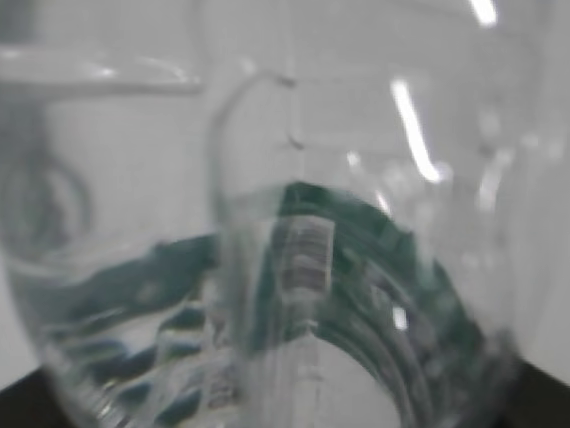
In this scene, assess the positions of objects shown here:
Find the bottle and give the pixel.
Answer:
(263,217)

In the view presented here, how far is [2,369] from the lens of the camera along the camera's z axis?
283mm

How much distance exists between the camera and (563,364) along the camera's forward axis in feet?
0.785

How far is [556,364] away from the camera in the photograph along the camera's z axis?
239 mm

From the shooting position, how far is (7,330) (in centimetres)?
28.9
